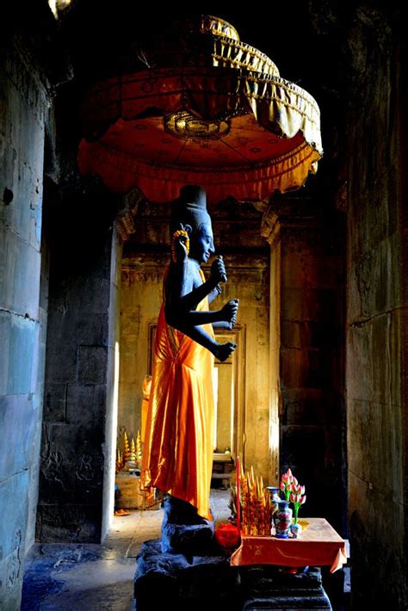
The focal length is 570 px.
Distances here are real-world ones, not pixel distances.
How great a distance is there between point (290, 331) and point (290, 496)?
309cm

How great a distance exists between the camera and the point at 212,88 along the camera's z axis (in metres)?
4.27

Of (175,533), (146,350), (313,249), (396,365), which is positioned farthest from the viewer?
(146,350)

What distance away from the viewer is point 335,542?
4.95 meters

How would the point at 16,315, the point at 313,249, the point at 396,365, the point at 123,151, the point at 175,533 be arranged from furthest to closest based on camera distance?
the point at 313,249
the point at 123,151
the point at 175,533
the point at 16,315
the point at 396,365

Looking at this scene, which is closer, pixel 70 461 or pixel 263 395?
pixel 70 461

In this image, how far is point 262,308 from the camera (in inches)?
462

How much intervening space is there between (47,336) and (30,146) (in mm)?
3995

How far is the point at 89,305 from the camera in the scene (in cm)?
779

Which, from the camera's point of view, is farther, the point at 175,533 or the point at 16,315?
the point at 175,533

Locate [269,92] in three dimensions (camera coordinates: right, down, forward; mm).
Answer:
(509, -1647, 4422)

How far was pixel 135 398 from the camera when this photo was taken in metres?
11.6

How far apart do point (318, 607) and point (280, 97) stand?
4.11m

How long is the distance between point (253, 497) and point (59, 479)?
3.29 metres

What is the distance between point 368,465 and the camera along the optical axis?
376 cm

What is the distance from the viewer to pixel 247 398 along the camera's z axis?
458 inches

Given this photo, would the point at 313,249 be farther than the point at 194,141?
Yes

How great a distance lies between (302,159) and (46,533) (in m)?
5.65

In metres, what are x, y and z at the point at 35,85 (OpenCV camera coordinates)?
(-1.25, -1.63, 4.25)

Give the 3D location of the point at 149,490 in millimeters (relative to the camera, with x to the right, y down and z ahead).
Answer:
(-546, 1854, 5715)

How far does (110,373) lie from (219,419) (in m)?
4.77

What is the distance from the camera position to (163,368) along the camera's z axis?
226 inches

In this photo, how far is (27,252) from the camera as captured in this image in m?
4.10
